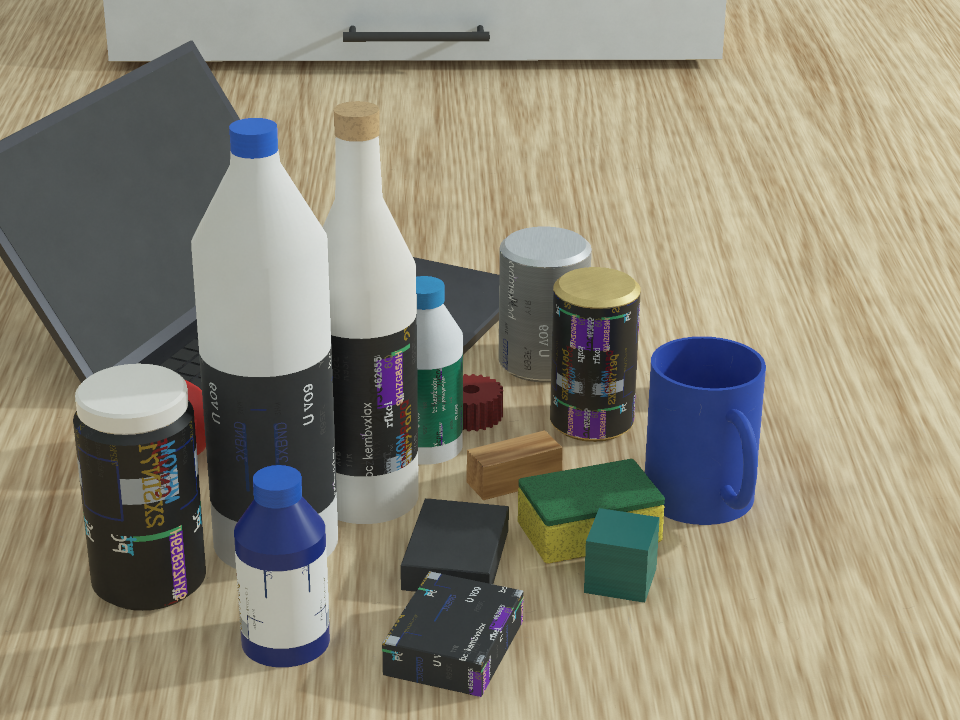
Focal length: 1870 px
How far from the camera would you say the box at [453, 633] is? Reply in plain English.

The camera sees the box at [453, 633] at a depth of 4ft.

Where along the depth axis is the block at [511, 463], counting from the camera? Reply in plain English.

The scene depth at the block at [511, 463] is 4ft.

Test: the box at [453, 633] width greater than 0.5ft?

nope

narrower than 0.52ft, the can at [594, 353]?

yep

